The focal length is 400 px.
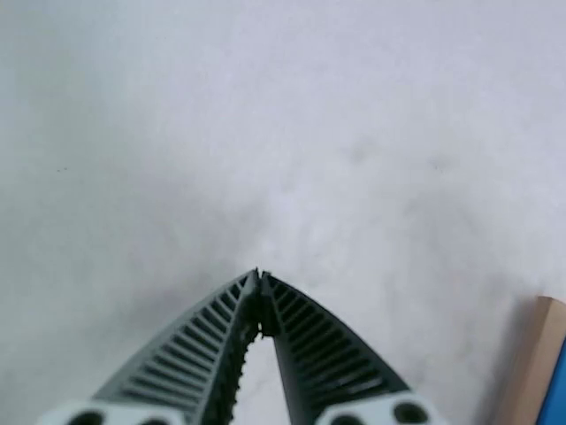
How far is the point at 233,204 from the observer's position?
153 millimetres

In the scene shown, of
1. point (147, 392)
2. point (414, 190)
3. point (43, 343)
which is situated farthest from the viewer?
point (414, 190)

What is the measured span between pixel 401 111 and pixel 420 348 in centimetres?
9.5

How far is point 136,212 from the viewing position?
14.9 cm

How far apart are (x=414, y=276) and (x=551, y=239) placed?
6.2 cm

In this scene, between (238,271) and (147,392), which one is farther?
(238,271)

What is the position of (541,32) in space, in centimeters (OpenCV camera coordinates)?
(11.7, -8.2, 18.0)

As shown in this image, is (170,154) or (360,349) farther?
(170,154)

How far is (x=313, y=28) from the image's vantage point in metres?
0.168

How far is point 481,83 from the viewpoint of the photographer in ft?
0.566

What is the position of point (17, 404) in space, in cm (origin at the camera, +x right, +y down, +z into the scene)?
(-9.1, 6.5, 13.6)

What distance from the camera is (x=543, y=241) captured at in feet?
0.541

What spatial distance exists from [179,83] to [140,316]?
90mm

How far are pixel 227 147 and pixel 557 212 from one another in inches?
5.49

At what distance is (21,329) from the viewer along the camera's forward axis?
5.48 inches

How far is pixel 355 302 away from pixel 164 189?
8.4 cm

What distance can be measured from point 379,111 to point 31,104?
0.445 ft

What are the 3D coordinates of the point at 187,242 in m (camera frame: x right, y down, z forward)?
(-0.036, 0.011, 0.149)

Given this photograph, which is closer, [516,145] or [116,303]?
[116,303]

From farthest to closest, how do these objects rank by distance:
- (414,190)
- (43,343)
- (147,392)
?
(414,190)
(43,343)
(147,392)

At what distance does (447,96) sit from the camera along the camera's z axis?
6.69 inches

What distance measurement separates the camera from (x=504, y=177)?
16.7 centimetres

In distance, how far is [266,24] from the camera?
0.544ft
